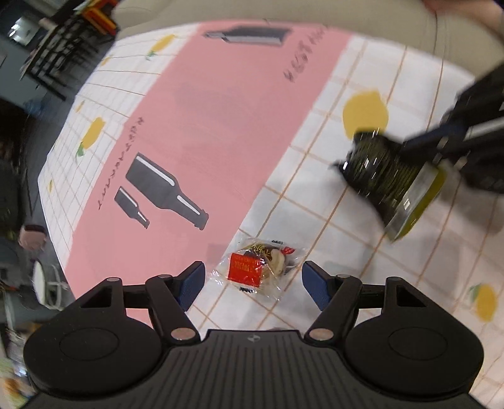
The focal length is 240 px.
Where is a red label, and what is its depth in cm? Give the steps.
Pixel: (245, 269)
Edge pixels: (242, 283), (248, 256)
Span in pixels = sqrt((248 - 242)^2 + (283 - 256)^2) = 28 px
Physical span: about 2.1 cm
Depth = focal length * physical span / span in pixels = 240 * 2.1 / 28 = 18.0 cm
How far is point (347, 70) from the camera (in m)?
0.212
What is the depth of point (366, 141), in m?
0.167
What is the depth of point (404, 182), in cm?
14.6
